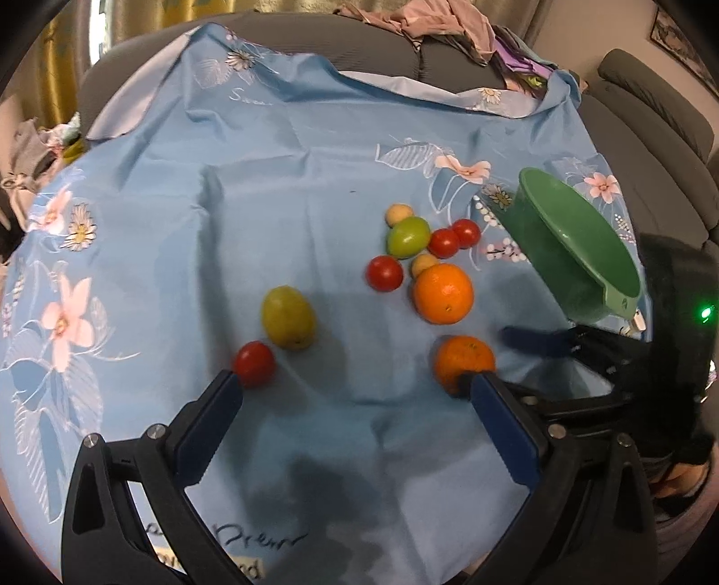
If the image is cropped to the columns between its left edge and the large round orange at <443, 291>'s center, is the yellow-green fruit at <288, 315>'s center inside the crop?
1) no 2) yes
2) yes
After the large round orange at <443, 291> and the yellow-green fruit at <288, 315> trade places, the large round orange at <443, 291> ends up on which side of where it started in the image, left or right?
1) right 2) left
2) left
